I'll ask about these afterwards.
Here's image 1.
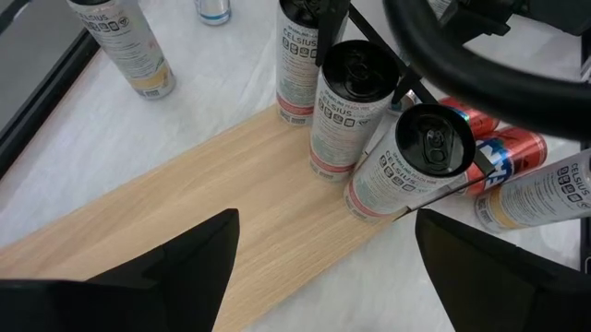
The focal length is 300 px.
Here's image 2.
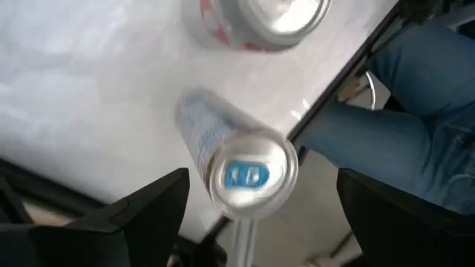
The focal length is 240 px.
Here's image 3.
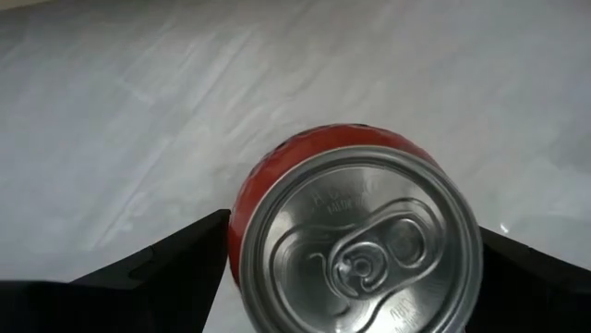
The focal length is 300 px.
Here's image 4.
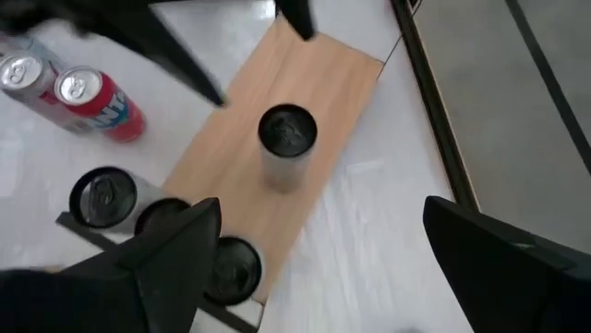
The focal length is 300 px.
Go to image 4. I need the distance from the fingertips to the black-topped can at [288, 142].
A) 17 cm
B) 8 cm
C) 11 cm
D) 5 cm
A) 17 cm
